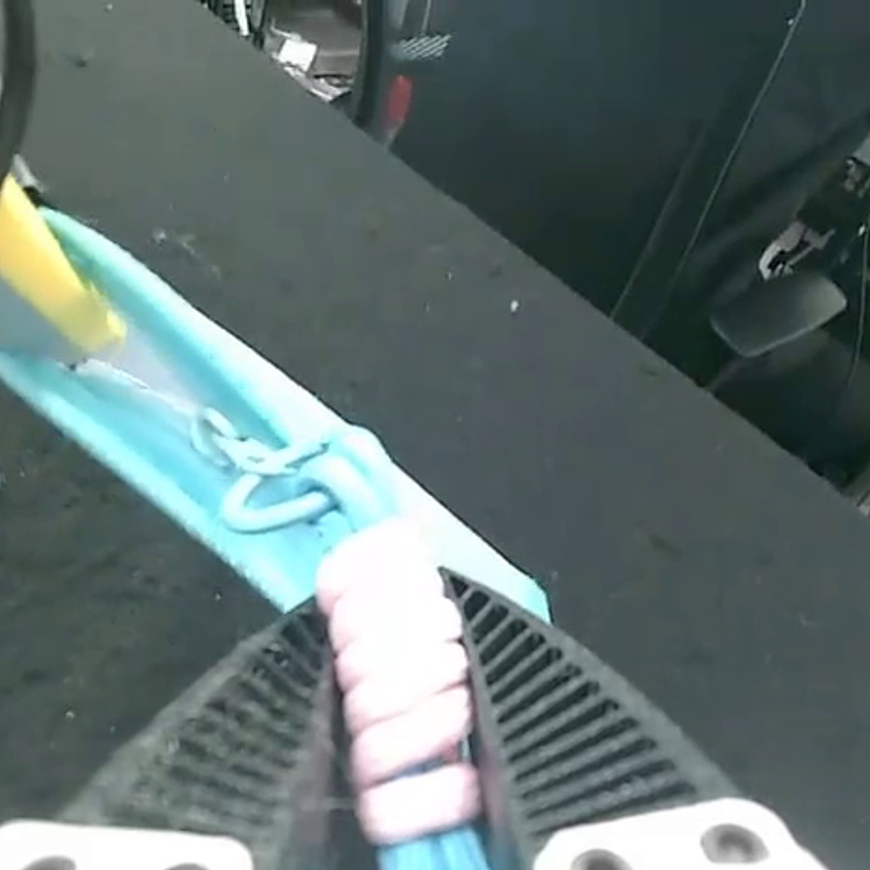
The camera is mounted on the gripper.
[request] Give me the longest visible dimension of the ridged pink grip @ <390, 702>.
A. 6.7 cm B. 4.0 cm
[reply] B
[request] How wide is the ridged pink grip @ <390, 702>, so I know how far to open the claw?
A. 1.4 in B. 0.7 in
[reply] B
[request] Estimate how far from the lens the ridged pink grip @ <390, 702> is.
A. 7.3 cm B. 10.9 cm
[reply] B
